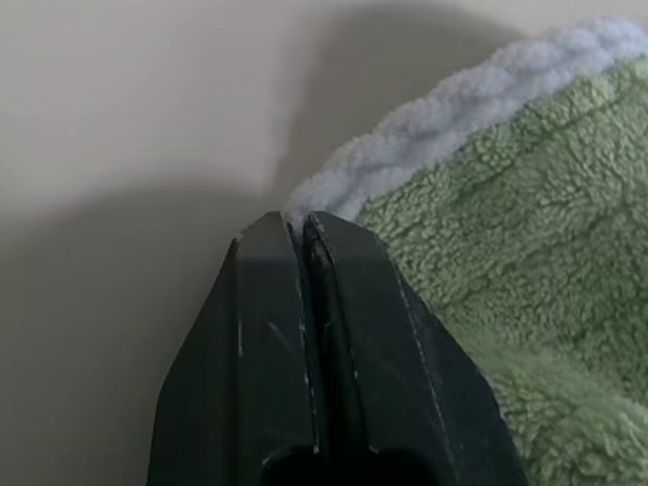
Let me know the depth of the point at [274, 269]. 7.5 centimetres
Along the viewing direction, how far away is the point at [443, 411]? 6.5 centimetres
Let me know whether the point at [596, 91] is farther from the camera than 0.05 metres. yes
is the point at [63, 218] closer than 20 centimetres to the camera yes
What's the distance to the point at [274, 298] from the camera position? 7.2 centimetres
